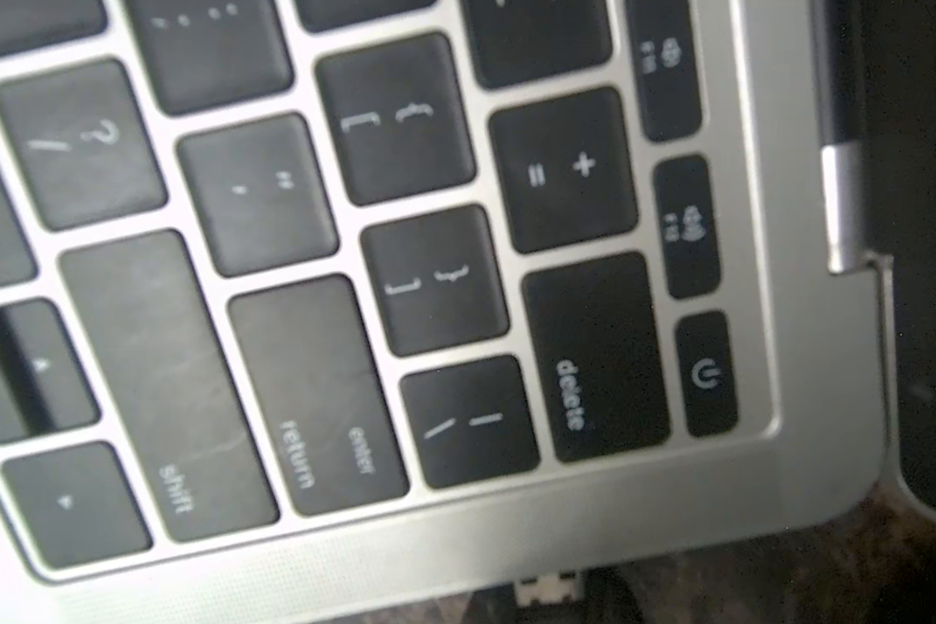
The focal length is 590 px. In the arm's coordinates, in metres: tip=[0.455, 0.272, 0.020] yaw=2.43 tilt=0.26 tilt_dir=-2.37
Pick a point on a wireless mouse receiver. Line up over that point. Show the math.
Wireless mouse receiver: pixel (548, 591)
Spot straight below the gripper: (547, 603)
Gap right in the image ~ 0.000 m
Gap up in the image ~ 0.005 m
Image right, in the arm's axes = (cos(yaw), sin(yaw)) = (cos(2.43), sin(2.43)) = (-0.757, 0.653)
Image up, in the arm's axes = (-sin(yaw), cos(yaw)) = (-0.653, -0.757)
Move = gap right * image right + gap up * image up = 0.000 * (-0.757, 0.653) + 0.005 * (-0.653, -0.757) = (-0.003, -0.004) m
New position = tip + move = (0.455, 0.272) + (-0.003, -0.004) = (0.452, 0.268) m
Length of the move = sqrt((-0.003)**2 + (-0.004)**2) = 0.005 m
Already lined up (within 0.02 m)? 0.005 < 0.02, so yes
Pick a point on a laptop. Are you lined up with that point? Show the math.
Laptop: pixel (756, 483)
Spot straight below the gripper: (547, 603)
Gap right in the image ~ 0.030 m
Gap up in the image ~ 0.023 m
Image right, in the arm's axes = (cos(yaw), sin(yaw)) = (cos(2.43), sin(2.43)) = (-0.757, 0.653)
Image up, in the arm's axes = (-sin(yaw), cos(yaw)) = (-0.653, -0.757)
Move = gap right * image right + gap up * image up = 0.030 * (-0.757, 0.653) + 0.023 * (-0.653, -0.757) = (-0.038, 0.002) m
New position = tip + move = (0.455, 0.272) + (-0.038, 0.002) = (0.417, 0.274) m
Length of the move = sqrt((-0.038)**2 + 0.002**2) = 0.038 m
Lined up (within 0.02 m)? 0.038 >= 0.02, so no
